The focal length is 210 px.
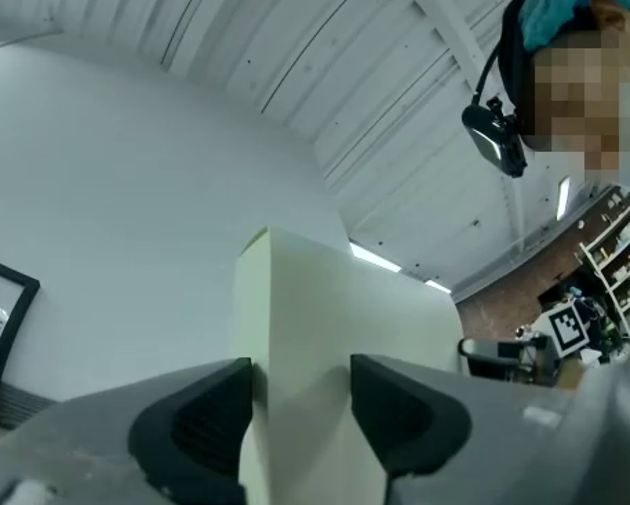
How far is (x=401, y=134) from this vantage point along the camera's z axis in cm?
155.9

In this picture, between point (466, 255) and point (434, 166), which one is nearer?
point (434, 166)

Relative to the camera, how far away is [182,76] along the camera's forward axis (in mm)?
800

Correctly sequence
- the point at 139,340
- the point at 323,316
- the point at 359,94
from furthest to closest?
the point at 359,94 → the point at 139,340 → the point at 323,316

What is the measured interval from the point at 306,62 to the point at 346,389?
5.258 feet

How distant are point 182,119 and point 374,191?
5.753ft

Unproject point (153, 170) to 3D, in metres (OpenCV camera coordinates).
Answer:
(-0.405, -0.211, 0.418)

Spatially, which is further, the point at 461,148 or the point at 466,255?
the point at 466,255

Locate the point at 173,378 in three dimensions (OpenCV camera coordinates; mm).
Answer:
(-46, 42, 53)

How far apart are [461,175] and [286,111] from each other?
76.97 inches

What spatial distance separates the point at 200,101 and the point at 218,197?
0.712 metres

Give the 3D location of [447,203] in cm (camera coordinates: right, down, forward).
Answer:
(161.9, -59.2, 230.3)

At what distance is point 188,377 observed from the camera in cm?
5.7

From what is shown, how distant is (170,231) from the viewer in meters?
0.371

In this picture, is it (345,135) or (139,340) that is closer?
(139,340)

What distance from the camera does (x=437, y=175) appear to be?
1957 millimetres

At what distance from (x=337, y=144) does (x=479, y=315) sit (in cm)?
499.6

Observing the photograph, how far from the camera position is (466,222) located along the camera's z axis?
265.6cm

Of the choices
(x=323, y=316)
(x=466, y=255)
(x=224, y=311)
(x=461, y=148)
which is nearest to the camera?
(x=323, y=316)

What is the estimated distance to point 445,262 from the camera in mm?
3472

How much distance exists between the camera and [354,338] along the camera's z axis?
10.8 centimetres

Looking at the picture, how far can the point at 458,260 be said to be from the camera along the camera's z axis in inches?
138.13
